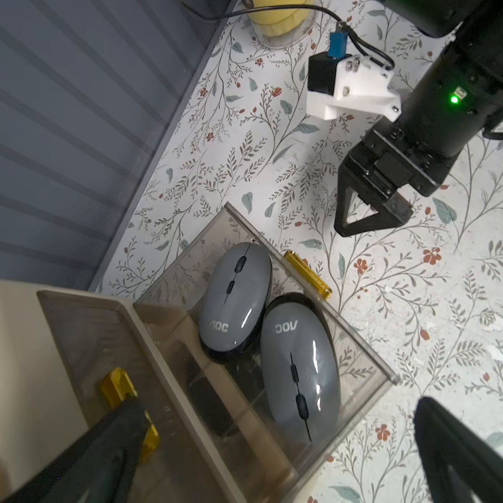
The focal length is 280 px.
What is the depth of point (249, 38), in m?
0.490
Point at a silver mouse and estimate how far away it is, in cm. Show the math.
Location: (298, 359)
Edges: (263, 374), (336, 363)
Size in the image = √((336 − 263)² + (374 − 363)²) = 74 px
Real size ≈ 5.9 cm
Depth = focal length × real size / size in the image = 280 × 5.9 / 74 = 22.3 cm
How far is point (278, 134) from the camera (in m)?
0.420
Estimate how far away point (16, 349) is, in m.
0.140
